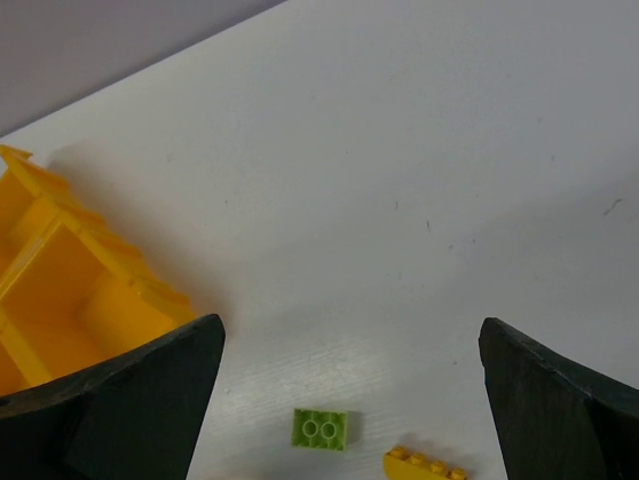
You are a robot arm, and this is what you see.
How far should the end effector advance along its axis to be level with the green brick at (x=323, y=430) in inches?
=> 2.2 inches
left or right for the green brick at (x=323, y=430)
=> left
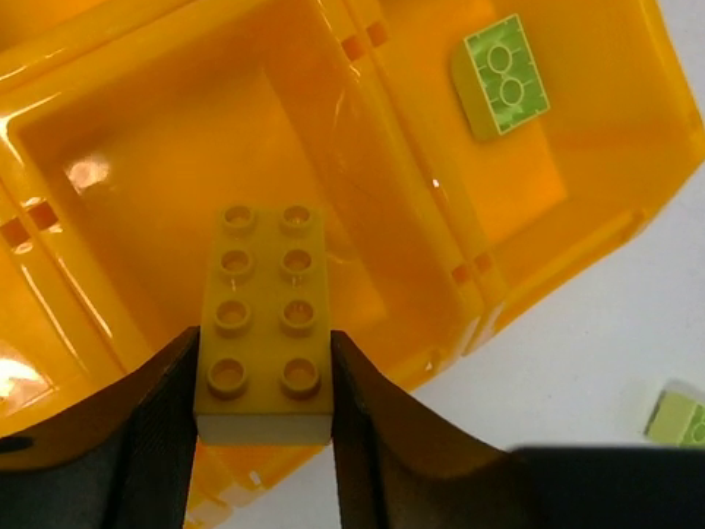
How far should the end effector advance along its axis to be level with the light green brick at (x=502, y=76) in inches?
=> 6.2 inches
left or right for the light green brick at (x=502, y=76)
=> right
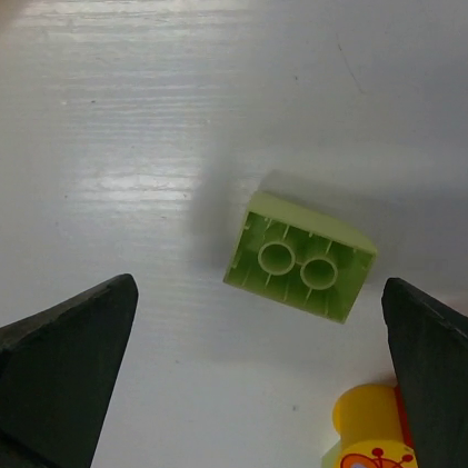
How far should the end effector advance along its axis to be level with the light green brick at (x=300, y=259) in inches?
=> 0.4 inches
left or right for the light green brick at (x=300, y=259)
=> right
